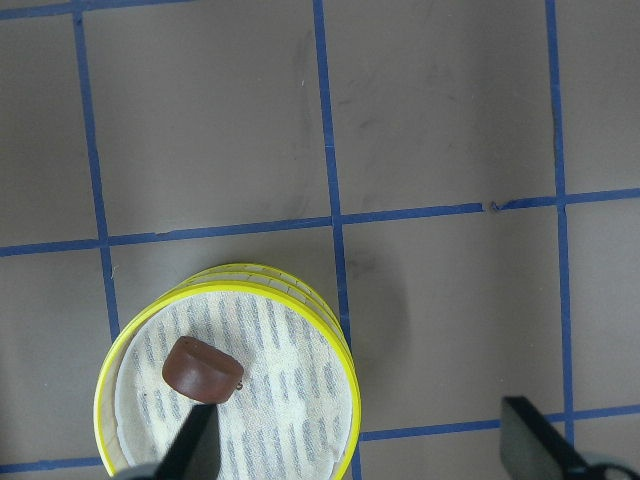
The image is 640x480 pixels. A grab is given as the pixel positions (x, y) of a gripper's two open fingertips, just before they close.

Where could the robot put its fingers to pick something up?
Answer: [[157, 348], [252, 389]]

